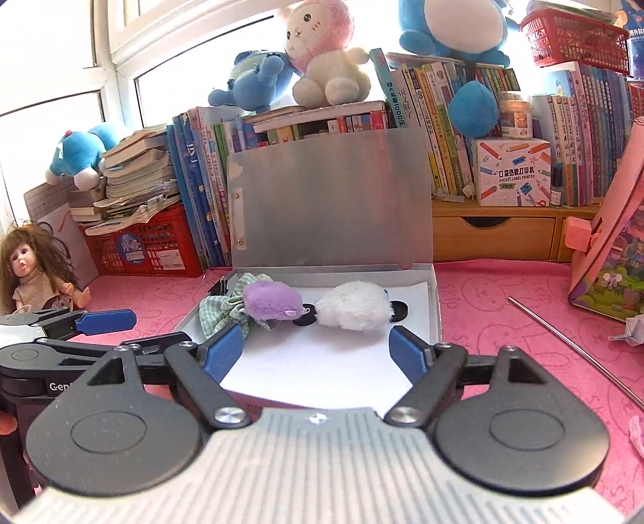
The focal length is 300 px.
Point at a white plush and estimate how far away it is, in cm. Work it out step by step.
Position in the image: (356, 306)
Edge pixels: (316, 312), (389, 301)
Apparent size = sqrt((389 - 316)**2 + (312 - 301)**2) = 74 px
Real size ~ 8.4 cm
Depth = focal length * real size / apparent size = 300 * 8.4 / 74 = 34.1 cm
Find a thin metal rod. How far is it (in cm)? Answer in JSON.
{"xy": [555, 331], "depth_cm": 25.3}
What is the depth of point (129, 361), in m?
0.072
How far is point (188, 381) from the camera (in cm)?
6.7
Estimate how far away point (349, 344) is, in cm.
31.8
